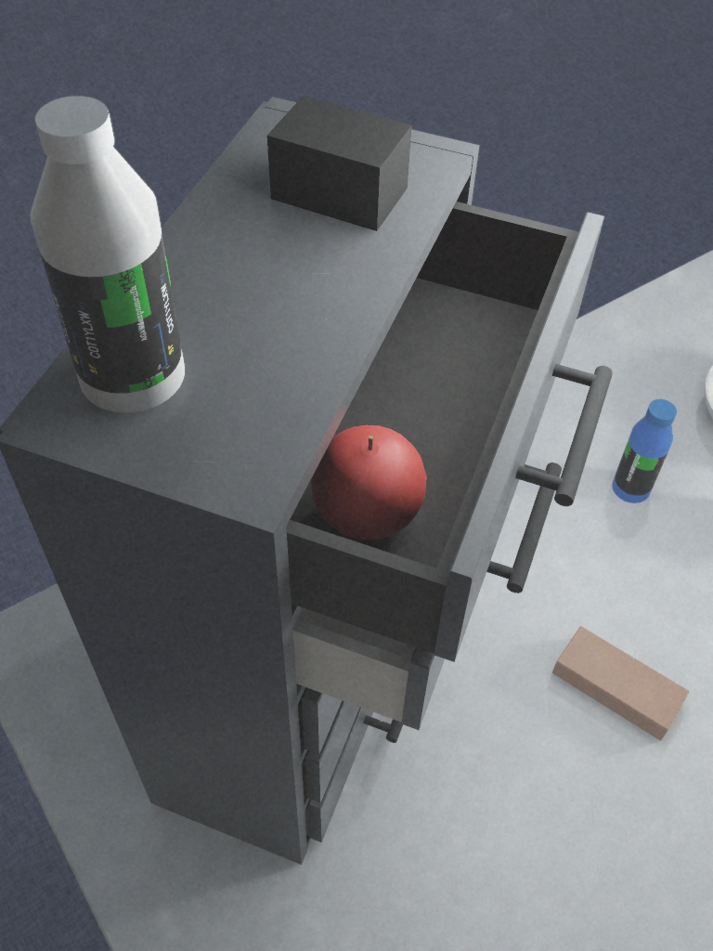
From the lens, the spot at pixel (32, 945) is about 166.2 cm away.
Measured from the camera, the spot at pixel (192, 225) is 60.5 cm away.
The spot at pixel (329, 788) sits 82.7 cm from the camera.
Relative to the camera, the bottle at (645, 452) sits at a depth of 107.4 cm.
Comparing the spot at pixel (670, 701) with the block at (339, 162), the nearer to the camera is the block at (339, 162).
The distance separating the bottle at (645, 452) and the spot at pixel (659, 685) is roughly 25.7 cm.
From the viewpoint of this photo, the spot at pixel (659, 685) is 97.3 cm away.
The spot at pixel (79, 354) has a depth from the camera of 48.3 cm.
